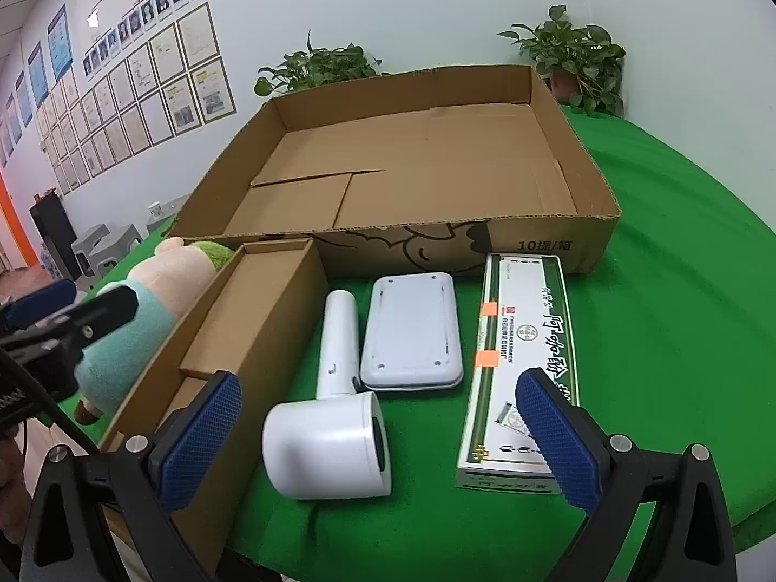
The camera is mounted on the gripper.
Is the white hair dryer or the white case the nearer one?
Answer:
The white hair dryer
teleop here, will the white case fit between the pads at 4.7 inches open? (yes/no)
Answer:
Yes
